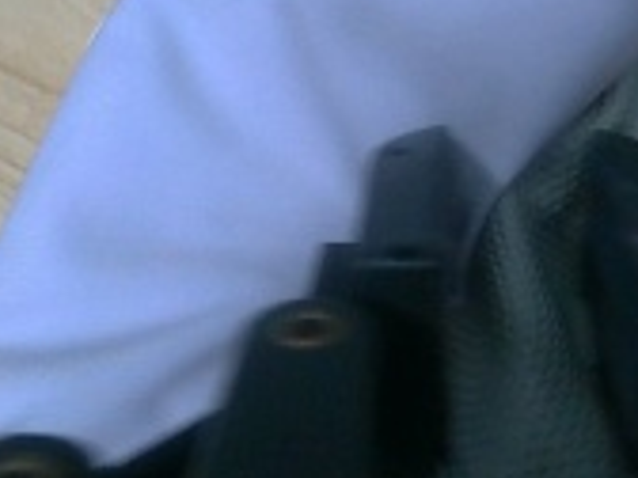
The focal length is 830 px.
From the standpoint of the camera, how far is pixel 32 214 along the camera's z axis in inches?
4.41

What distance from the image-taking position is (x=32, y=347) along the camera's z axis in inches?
4.17

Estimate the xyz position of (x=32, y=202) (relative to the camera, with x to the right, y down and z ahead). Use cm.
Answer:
(-3.7, -0.5, 11.4)

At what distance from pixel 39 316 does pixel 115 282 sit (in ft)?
0.03

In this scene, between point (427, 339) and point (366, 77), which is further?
point (366, 77)

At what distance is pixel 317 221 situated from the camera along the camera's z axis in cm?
10.3

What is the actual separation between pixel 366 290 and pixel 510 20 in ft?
0.17

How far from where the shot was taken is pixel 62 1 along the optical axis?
0.485 ft

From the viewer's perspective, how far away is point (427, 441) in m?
0.07

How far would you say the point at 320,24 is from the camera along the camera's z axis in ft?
0.36

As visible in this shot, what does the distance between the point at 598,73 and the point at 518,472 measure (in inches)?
2.15

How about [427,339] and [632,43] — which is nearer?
[427,339]

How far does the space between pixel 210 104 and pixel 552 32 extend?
46mm

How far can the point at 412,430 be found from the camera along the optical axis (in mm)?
74

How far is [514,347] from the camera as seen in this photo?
0.10 m

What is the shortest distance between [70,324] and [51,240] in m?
0.01

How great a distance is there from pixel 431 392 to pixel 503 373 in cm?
2.3

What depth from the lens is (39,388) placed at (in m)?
0.10

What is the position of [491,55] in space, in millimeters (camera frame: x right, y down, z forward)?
(23, -25, 107)

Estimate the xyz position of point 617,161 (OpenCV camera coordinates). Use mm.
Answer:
(35, -9, 93)
